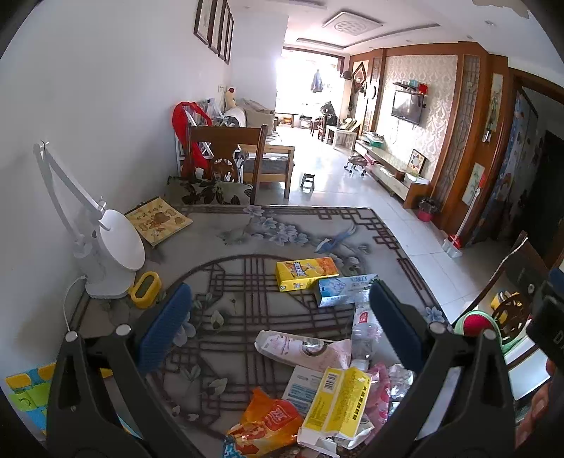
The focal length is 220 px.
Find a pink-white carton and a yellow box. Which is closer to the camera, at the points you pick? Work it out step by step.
Pink-white carton: pixel (300, 349), depth: about 29.3 cm
Yellow box: pixel (305, 273), depth: about 45.1 cm
Compare the depths: 29.3 < 45.1
Closer to the camera: pink-white carton
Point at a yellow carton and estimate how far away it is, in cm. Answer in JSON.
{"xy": [335, 402], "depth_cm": 21.4}
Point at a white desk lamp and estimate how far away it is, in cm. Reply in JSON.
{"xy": [109, 254], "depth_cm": 33.7}
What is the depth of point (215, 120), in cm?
136.1
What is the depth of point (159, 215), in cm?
62.0
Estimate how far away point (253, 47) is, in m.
2.57
